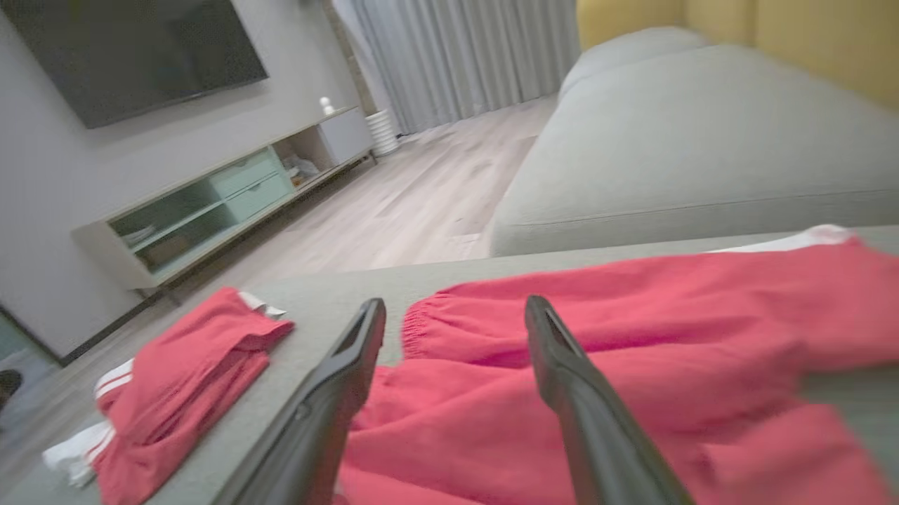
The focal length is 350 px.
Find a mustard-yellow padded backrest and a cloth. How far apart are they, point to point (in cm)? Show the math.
Mustard-yellow padded backrest: at (609, 18), depth ≈ 206.8 cm
Cloth: at (166, 393), depth ≈ 27.1 cm
Offset across the image ≈ 208.6 cm
Depth offset = 206.8 - 27.1 = 179.7 cm
Total distance = √(offset across the image² + depth offset²) = √(208.6² + 179.7²) = 275.3 cm
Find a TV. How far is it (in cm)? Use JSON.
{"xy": [135, 55], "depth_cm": 170.7}
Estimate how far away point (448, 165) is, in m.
2.227
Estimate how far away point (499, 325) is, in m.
0.216
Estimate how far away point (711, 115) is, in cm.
52.0
